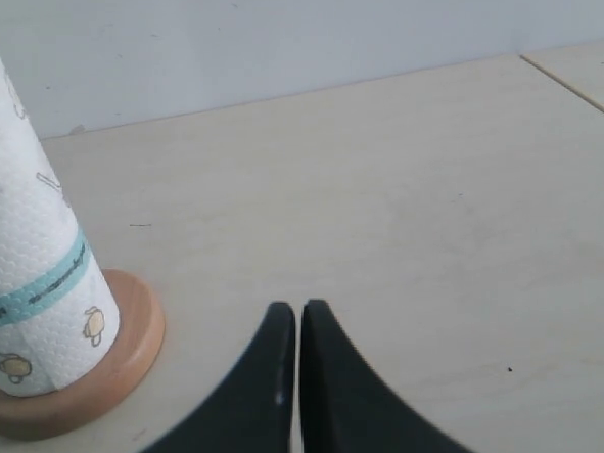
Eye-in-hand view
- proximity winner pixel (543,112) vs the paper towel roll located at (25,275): The paper towel roll located at (25,275)
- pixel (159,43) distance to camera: 23.8 inches
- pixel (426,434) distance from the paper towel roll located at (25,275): 9.6 inches
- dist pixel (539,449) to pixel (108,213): 16.2 inches
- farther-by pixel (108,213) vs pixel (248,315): 5.4 inches
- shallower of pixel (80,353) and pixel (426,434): Pixel (426,434)
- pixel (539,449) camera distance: 10.4 inches
